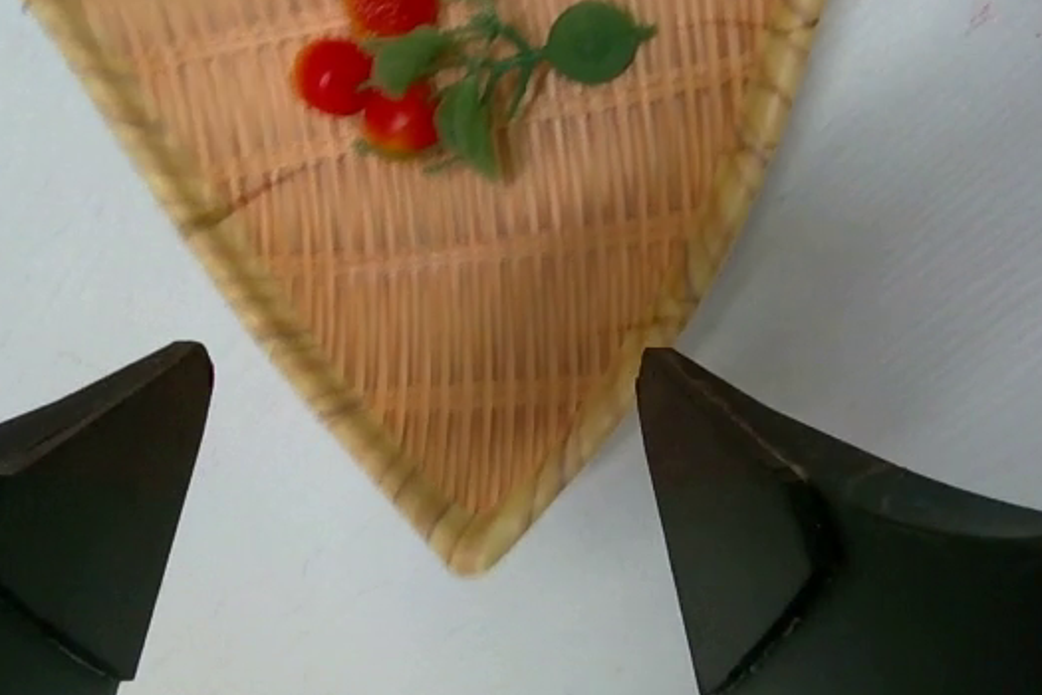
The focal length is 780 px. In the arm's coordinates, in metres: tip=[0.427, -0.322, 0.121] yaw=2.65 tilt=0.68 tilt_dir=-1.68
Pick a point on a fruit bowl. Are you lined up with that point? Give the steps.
Fruit bowl: pixel (459, 318)
Going straight down, the gripper lands at: (517, 258)
Error right in the image ~ -0.016 m
Error up in the image ~ -0.019 m
Image right, in the arm's axes = (cos(yaw), sin(yaw)) = (cos(2.65), sin(2.65)) = (-0.882, 0.472)
Image up, in the arm's axes = (-sin(yaw), cos(yaw)) = (-0.472, -0.882)
Move = error right * image right + error up * image up = -0.016 * (-0.882, 0.472) + (-0.019) * (-0.472, -0.882) = (0.023, 0.009) m
Goal = tip + move = (0.427, -0.322) + (0.023, 0.009) = (0.450, -0.313) m
Length of the move = sqrt(0.023**2 + 0.009**2) = 0.025 m
Lined up (within 0.02 m)? 0.025 >= 0.02, so no
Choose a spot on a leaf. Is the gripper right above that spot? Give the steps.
Leaf: pixel (596, 38)
Going straight down, the gripper lands at: (517, 258)
Error right in the image ~ 0.020 m
Error up in the image ~ 0.062 m
Image right, in the arm's axes = (cos(yaw), sin(yaw)) = (cos(2.65), sin(2.65)) = (-0.882, 0.472)
Image up, in the arm's axes = (-sin(yaw), cos(yaw)) = (-0.472, -0.882)
Move = error right * image right + error up * image up = 0.020 * (-0.882, 0.472) + 0.062 * (-0.472, -0.882) = (-0.047, -0.045) m
Goal = tip + move = (0.427, -0.322) + (-0.047, -0.045) = (0.380, -0.367) m
Length of the move = sqrt((-0.047)**2 + (-0.045)**2) = 0.065 m
Lined up (within 0.02 m)? 0.065 >= 0.02, so no
